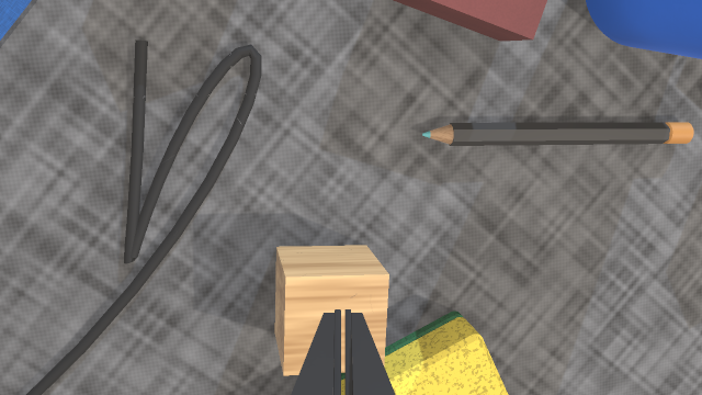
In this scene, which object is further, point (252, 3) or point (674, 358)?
point (674, 358)

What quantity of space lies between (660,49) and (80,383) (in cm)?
26.8

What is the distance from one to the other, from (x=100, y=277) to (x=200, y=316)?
43 millimetres

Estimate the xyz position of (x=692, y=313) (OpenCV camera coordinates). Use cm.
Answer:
(16.9, 5.7, 31.9)

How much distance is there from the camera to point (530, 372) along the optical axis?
307 millimetres

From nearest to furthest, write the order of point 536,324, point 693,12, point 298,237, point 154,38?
point 693,12 → point 154,38 → point 298,237 → point 536,324

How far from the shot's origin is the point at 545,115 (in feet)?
0.922

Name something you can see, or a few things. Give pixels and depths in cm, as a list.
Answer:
- block [326, 290]: 23.7 cm
- pencil [563, 133]: 27.4 cm

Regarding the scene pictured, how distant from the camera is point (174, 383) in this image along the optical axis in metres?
0.273

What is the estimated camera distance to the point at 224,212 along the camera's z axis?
0.262 meters

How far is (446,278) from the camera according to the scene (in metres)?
0.288

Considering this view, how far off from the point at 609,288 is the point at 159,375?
0.209m

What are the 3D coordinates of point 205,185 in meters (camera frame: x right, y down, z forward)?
(-0.057, -0.005, 0.254)

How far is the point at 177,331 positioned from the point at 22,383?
0.064 meters

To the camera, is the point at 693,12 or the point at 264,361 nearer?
the point at 693,12

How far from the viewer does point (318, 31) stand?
0.254 meters

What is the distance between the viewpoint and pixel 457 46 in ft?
0.875

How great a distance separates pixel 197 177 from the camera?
25.7cm
